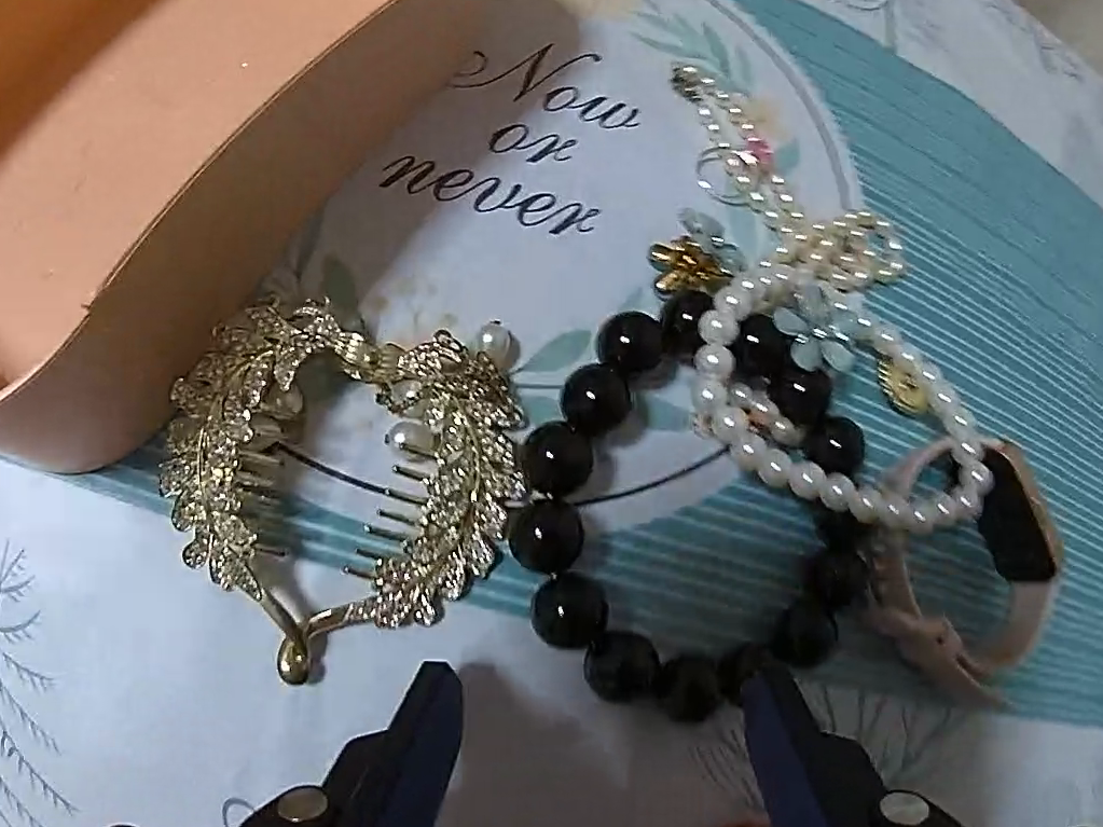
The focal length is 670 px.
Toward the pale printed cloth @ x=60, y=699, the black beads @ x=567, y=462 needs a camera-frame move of 11.2 cm left, 5.1 cm down and 2.9 cm back.
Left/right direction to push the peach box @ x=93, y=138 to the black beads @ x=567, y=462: right.
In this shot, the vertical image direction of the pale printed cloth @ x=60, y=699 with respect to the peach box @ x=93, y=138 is down.
